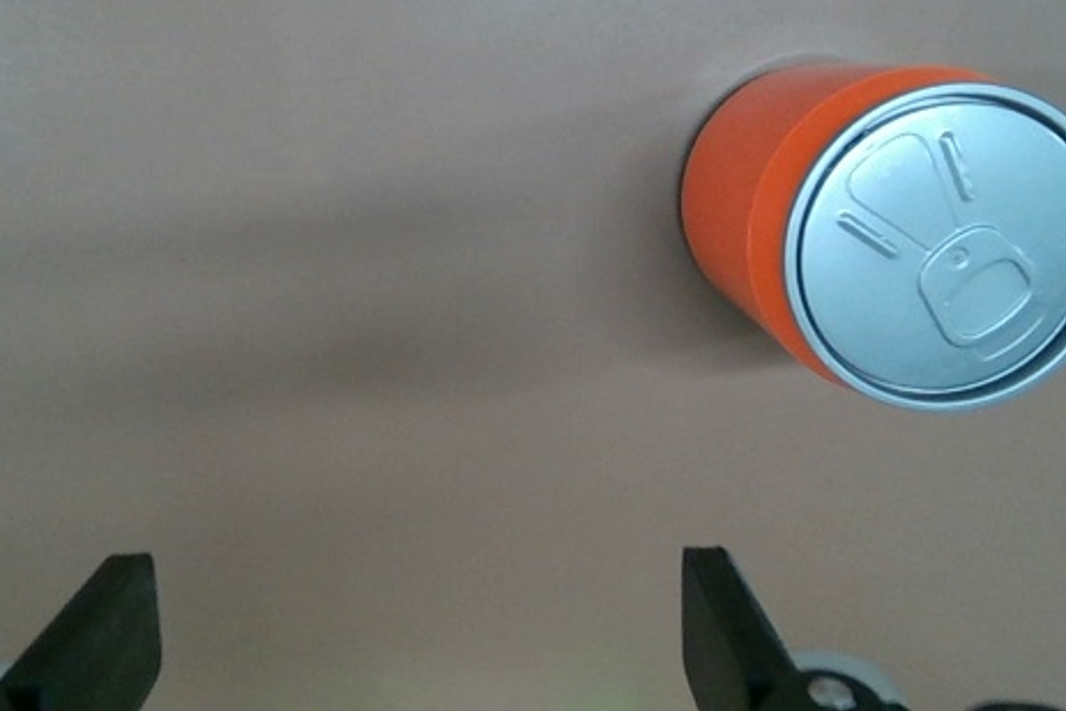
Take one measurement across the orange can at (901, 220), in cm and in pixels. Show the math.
Actual size ≈ 16.1 cm
Opposite edges: (835, 378), (965, 70)
Apparent size = √((965 − 835)² + (378 − 70)²) = 334 px
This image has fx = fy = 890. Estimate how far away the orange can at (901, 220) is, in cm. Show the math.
Distance = focal length × actual size ÷ apparent size = 890 × 16.1 ÷ 334 = 42.9 cm
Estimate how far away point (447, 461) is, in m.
0.68
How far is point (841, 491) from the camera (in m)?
0.68
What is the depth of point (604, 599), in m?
0.70
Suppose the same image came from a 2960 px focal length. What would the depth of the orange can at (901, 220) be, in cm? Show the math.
Distance = focal length × actual size ÷ apparent size = 2960 × 16.1 ÷ 334 = 142.7 cm
